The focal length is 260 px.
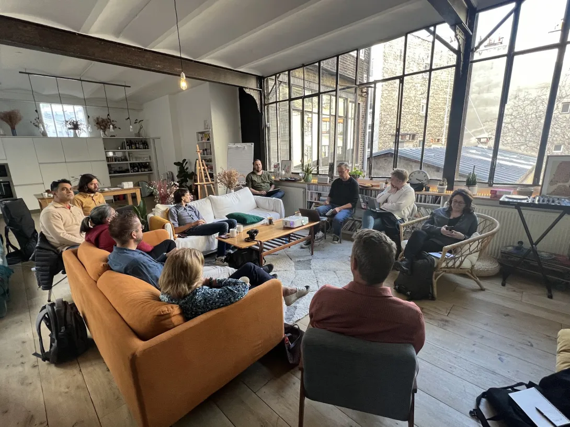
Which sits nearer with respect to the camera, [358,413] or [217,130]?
[358,413]

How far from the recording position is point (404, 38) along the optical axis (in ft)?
12.7

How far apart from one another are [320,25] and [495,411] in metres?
4.34

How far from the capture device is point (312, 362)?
1.09 m

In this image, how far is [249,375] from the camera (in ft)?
5.61

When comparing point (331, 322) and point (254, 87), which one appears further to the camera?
point (254, 87)

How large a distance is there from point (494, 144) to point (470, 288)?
6.58 ft

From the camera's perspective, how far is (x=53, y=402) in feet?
5.14

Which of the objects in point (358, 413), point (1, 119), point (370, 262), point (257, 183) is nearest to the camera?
point (370, 262)

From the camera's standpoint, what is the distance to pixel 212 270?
2.44m

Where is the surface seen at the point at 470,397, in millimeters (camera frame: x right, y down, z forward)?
(1095, 1086, 1530)

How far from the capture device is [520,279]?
9.42 feet

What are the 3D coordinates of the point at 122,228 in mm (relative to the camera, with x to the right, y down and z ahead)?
(-1076, 102, 1716)

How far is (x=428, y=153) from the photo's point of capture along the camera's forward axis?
402 cm

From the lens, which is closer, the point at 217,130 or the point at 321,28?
the point at 321,28

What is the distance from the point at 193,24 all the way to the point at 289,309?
3825 millimetres

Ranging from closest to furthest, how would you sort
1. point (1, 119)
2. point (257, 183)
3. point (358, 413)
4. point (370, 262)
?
1. point (370, 262)
2. point (358, 413)
3. point (257, 183)
4. point (1, 119)

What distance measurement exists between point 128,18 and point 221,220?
288 cm

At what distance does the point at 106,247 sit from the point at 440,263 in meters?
2.97

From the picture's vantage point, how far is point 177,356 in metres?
1.24

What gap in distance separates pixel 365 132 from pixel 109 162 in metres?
7.66

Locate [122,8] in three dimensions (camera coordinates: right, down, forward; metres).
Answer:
(-1.96, -2.48, 3.13)

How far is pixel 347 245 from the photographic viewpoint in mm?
3998
